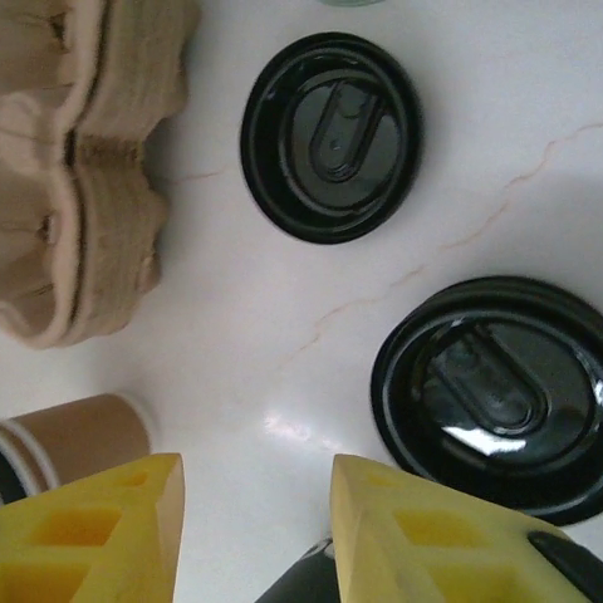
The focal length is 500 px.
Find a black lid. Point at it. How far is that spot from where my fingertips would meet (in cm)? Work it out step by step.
Where the fingertips would meet: pixel (257, 478), depth ≈ 9.4 cm
Black lid: pixel (332, 131), depth ≈ 23.0 cm
Forward = object depth − fingertip depth = 23.0 − 9.4 = 13.6 cm
Right of the fingertips ≈ 3.7 cm
Down from the fingertips ≈ -11.3 cm
Distance = √(forward² + right² + down²) = √(13.6² + 3.7² + (-11.3)²) = 18.1 cm
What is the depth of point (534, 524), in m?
0.067
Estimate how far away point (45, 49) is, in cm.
26.3
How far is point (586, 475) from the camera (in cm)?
16.8
